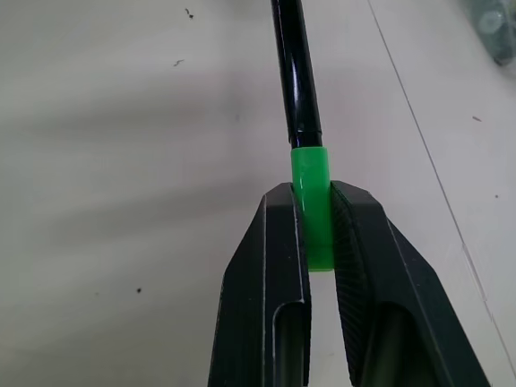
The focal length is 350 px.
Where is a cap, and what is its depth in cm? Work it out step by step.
Location: (310, 172)
Edge pixels: (309, 147), (315, 271)
Size in the image = √((315 − 309)² + (271 − 147)²) = 124 px
Real size ≈ 3.3 cm
Depth = focal length × real size ÷ size in the image = 350 × 3.3 ÷ 124 = 9.3 cm
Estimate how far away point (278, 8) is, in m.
0.11
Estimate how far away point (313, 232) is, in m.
0.09
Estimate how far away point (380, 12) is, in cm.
29.0
